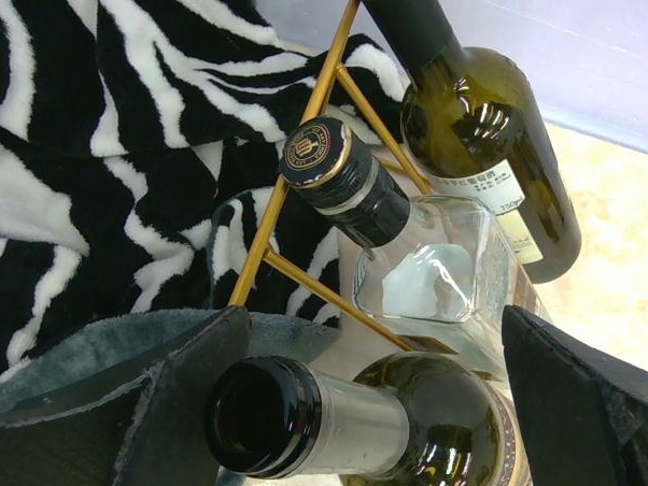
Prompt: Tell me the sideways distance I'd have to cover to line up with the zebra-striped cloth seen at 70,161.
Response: left by 20.0 cm

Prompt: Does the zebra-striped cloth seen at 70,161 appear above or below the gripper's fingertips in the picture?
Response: above

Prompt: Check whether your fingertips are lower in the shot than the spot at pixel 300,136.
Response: yes

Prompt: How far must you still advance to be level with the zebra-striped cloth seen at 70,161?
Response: 16.3 cm

